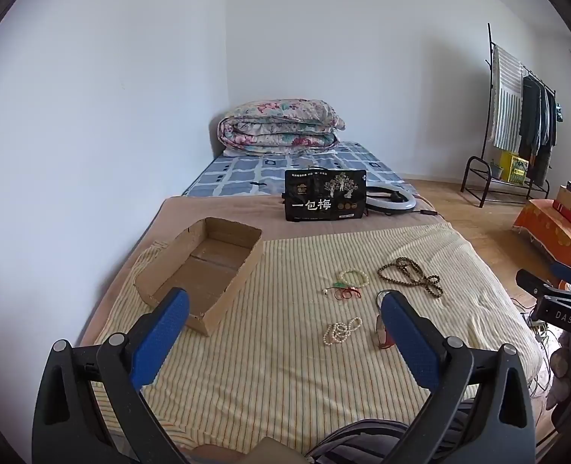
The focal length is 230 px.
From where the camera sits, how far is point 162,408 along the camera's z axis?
235 mm

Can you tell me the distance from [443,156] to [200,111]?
2.12 meters

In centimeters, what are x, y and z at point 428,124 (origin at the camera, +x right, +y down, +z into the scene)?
(128.9, -94.8, 163.6)

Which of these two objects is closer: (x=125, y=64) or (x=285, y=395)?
(x=285, y=395)

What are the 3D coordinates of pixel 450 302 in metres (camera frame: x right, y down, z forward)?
(0.352, 0.152, 0.389)

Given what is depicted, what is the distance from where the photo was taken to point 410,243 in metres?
0.56

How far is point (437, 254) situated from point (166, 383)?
658 millimetres

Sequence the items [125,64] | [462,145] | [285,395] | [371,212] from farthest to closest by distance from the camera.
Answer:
1. [462,145]
2. [371,212]
3. [125,64]
4. [285,395]

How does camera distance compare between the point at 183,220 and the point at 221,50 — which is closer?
the point at 183,220

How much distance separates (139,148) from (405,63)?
78.20 inches

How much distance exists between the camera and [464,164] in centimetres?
181.6

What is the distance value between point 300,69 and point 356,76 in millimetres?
440

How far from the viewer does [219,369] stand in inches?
12.16

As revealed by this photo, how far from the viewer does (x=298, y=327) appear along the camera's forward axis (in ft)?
1.24

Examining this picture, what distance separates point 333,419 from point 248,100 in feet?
6.13

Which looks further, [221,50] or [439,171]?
[439,171]

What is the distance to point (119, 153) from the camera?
474 mm

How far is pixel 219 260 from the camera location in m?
0.51

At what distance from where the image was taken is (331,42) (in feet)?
4.27

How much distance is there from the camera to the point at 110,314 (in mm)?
359

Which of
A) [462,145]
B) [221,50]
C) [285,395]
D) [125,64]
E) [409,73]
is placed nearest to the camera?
[285,395]

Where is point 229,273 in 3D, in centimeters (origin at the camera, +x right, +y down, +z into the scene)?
(-11.9, 8.9, 47.9)

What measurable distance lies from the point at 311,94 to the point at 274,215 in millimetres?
1331
